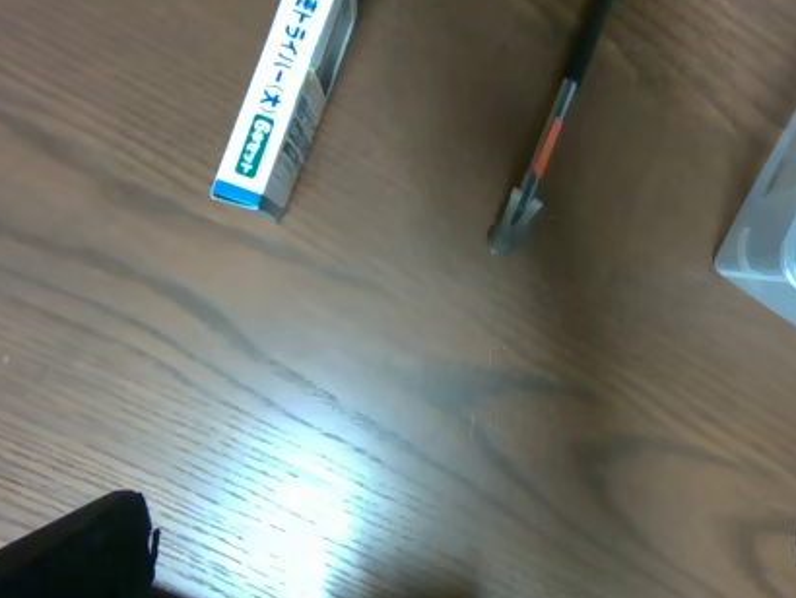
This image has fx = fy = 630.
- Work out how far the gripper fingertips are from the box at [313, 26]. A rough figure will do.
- The straight-line distance between the gripper tips and the box at [313, 26] is 25 centimeters.
